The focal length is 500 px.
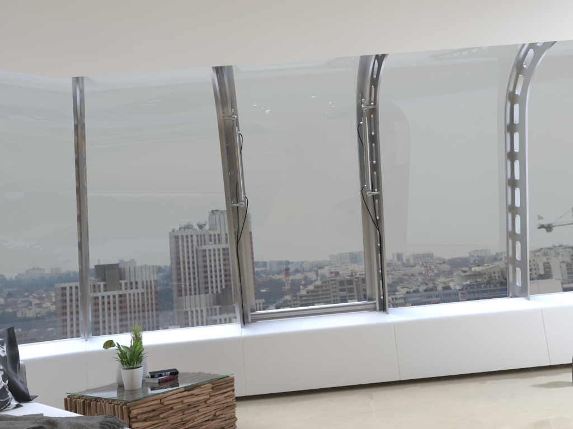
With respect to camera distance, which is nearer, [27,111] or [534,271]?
[27,111]

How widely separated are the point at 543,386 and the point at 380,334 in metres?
1.50

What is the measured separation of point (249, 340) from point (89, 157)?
8.27 feet

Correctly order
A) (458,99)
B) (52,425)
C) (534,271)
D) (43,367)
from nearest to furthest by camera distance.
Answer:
(52,425) → (43,367) → (458,99) → (534,271)

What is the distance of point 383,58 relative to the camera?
4499mm

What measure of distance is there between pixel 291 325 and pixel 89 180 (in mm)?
2606

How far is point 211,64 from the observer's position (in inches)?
158

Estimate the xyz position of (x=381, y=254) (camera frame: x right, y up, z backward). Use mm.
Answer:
(1006, -428, -5235)

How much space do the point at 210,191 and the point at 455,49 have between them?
2.85m

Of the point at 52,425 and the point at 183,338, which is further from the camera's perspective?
the point at 183,338

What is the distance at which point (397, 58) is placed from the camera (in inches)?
192

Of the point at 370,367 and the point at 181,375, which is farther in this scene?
the point at 370,367

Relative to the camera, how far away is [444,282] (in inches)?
219

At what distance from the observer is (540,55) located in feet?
15.4

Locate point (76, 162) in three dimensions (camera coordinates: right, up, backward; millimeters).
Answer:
(-2178, 542, -5145)

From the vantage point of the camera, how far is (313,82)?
197 inches

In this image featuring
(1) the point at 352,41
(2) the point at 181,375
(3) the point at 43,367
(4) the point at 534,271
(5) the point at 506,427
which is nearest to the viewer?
(5) the point at 506,427

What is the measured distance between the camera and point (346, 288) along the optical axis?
552 cm

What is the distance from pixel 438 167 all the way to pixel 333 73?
5.09 feet

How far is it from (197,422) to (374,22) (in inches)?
126

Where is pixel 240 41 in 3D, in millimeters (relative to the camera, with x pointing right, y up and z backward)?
(-339, 1287, -3687)

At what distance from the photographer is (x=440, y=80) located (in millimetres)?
5131

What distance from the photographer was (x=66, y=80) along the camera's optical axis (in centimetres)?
469
